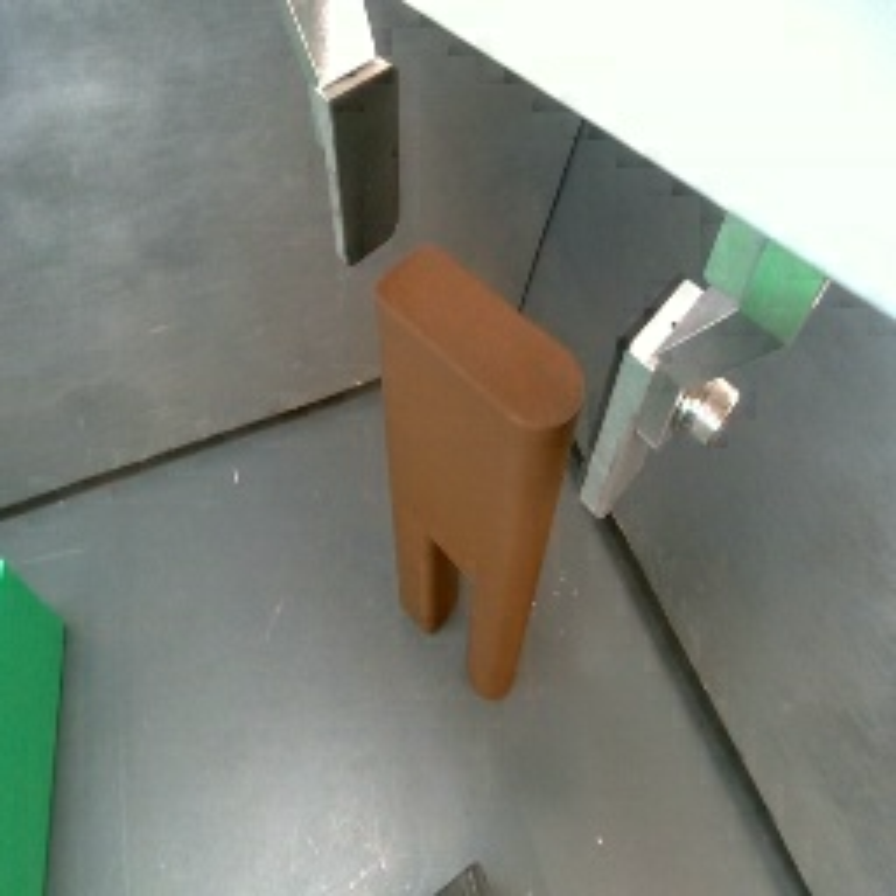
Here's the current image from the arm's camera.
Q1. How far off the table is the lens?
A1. The camera is at 25.3 centimetres.

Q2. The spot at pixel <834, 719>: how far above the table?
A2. Its height is 3.8 centimetres.

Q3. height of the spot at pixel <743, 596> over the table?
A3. Its height is 3.4 centimetres.

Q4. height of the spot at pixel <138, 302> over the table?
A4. Its height is 5.5 centimetres.

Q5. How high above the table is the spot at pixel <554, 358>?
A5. It's 15.1 centimetres up.

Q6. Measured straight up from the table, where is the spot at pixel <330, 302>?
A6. Its height is 3.8 centimetres.

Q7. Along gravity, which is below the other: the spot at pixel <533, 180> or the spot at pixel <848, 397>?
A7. It's the spot at pixel <533, 180>.

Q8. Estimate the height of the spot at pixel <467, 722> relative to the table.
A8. It's 0.0 centimetres up.

